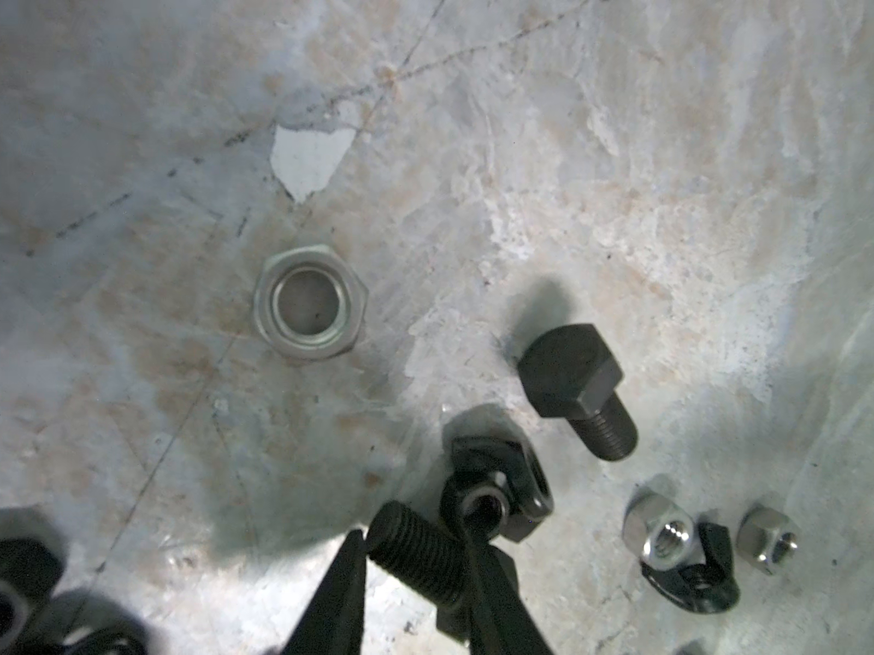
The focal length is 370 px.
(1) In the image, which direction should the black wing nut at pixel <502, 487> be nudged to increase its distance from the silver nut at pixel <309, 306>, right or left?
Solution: right
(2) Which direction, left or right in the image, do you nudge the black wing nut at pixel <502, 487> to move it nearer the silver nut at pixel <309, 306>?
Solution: left
